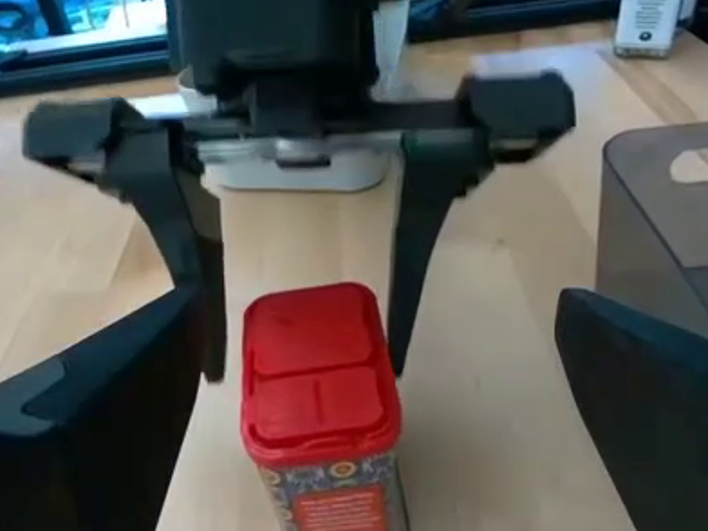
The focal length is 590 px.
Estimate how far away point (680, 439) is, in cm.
7.4
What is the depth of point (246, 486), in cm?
23.8
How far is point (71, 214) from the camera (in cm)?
41.5
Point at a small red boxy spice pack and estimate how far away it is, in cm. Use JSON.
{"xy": [322, 405], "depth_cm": 17.3}
